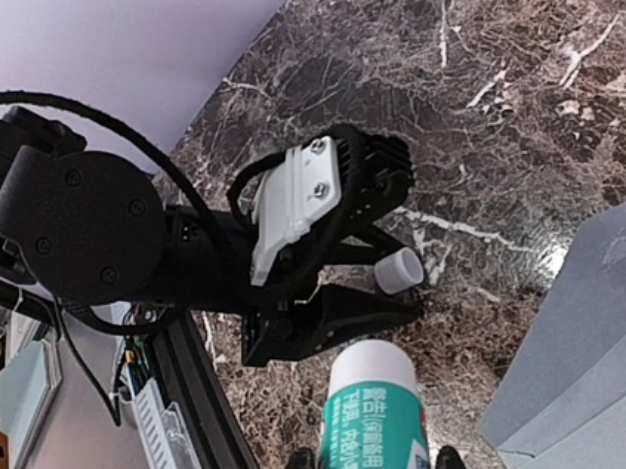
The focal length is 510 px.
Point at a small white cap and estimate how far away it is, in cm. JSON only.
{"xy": [372, 361], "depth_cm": 11.2}
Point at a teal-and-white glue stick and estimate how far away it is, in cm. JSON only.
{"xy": [375, 450], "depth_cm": 8.6}
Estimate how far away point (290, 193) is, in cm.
23.0
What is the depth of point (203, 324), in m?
0.449
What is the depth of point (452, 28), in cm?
40.9
